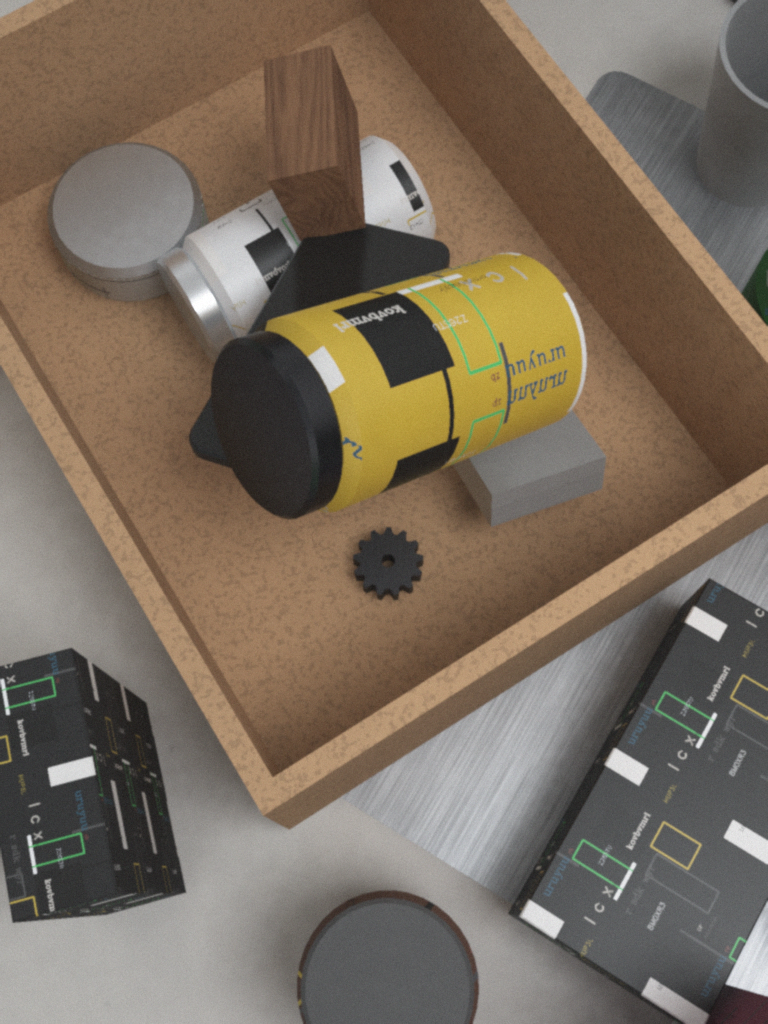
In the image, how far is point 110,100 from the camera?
0.68 metres

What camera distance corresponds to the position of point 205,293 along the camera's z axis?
61.0 cm

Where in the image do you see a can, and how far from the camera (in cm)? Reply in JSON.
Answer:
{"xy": [123, 218], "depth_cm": 65.7}

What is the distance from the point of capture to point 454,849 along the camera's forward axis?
1.945 feet

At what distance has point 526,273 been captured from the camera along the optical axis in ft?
1.70

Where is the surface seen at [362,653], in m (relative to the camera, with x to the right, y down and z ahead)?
(-0.011, 0.072, 0.619)

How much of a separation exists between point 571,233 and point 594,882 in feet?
1.10

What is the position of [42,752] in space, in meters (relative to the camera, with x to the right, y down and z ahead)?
(-0.130, 0.092, 0.462)

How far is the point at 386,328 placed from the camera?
47.2cm

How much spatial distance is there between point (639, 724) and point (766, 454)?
147 mm

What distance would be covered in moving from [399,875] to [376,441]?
242 mm

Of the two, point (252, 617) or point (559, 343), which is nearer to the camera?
point (559, 343)

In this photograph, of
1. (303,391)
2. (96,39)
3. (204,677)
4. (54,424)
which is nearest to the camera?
(303,391)

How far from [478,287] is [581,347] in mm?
53

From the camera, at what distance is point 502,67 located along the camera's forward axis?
2.018 feet

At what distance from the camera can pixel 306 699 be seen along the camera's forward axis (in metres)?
0.61

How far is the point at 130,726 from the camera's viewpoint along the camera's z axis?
555 mm

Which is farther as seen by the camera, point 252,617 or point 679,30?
point 679,30
